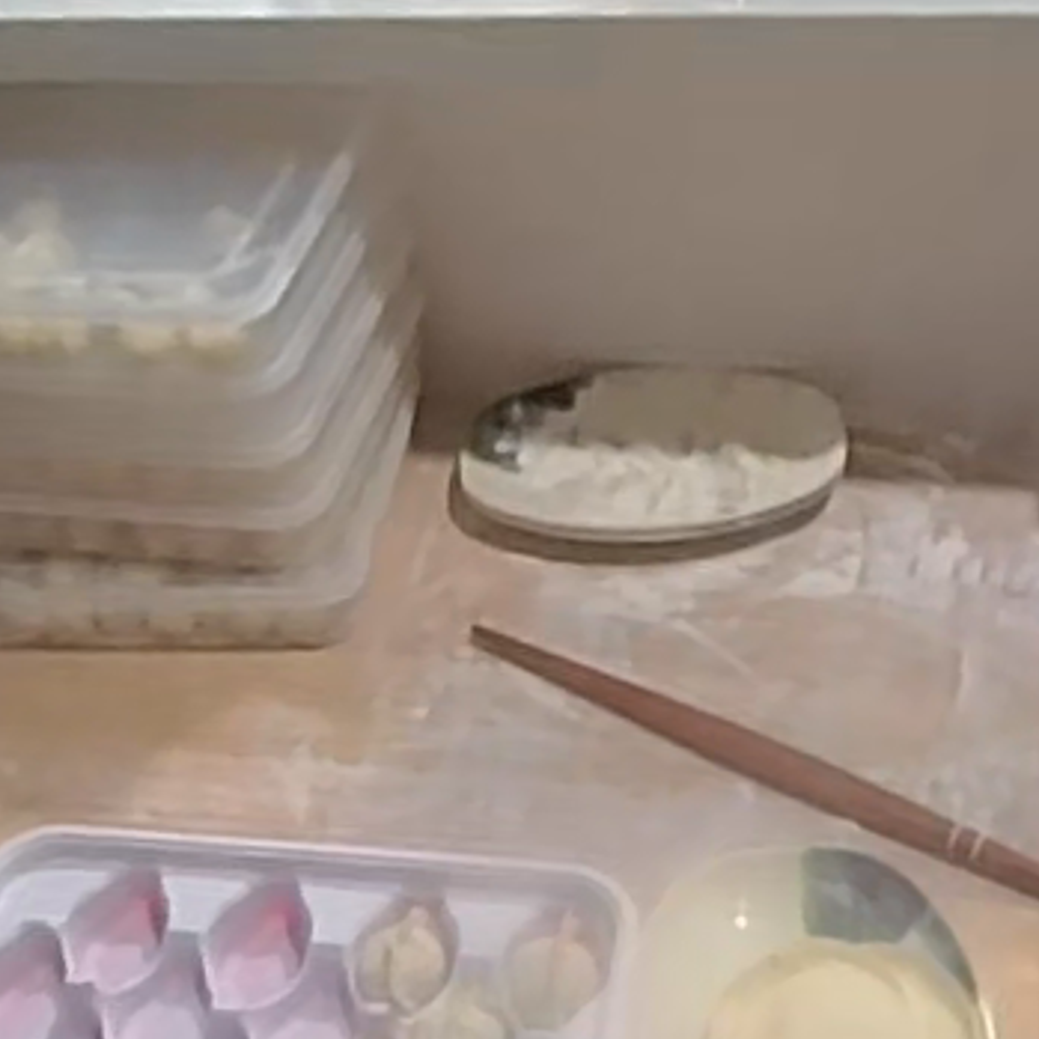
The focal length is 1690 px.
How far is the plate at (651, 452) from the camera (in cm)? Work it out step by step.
Edge pixels: (456, 462), (847, 462)
True span ≈ 21.1 cm
Span in the image = 847 - 456 = 391 px
Distance = focal length · true span / span in the image = 1690 · 21.1 / 391 = 91.2 cm
